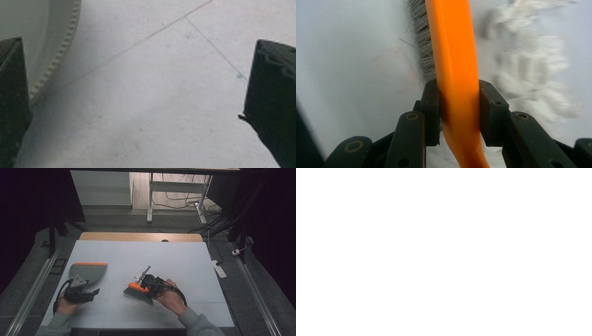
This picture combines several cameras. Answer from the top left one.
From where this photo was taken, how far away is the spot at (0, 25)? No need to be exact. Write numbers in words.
seventeen centimetres
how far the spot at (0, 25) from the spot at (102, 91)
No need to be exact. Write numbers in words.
seven centimetres
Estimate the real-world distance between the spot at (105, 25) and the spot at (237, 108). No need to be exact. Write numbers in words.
eight centimetres
